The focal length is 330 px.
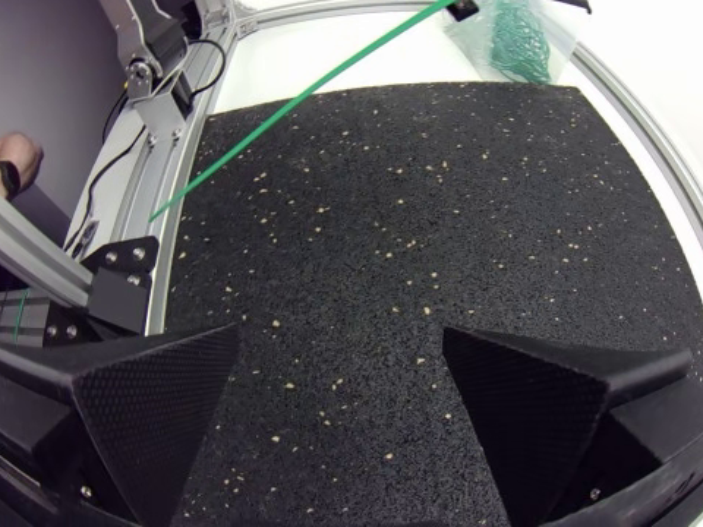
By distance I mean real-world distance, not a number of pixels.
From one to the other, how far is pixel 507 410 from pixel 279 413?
20.8 centimetres

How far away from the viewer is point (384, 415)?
229 millimetres

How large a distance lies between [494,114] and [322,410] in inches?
15.25

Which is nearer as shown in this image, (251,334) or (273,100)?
(251,334)

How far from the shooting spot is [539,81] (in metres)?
0.406

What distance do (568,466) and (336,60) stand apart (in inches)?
22.51

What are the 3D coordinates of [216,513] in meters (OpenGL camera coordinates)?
(-0.106, -0.202, -0.195)

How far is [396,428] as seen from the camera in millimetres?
223

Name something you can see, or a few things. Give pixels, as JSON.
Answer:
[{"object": "transparent bin", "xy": [522, 35]}, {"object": "tie", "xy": [286, 109]}]

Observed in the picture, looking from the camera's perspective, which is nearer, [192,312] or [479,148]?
[192,312]

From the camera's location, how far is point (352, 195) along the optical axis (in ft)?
1.059

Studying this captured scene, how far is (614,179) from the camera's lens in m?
0.311

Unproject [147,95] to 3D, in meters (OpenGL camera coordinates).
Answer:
(-0.249, 0.202, -0.312)

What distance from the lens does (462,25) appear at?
0.431m

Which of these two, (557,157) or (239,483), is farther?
(557,157)

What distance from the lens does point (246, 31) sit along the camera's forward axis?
0.572 meters

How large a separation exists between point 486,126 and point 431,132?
7.5 cm

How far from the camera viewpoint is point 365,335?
0.258 m
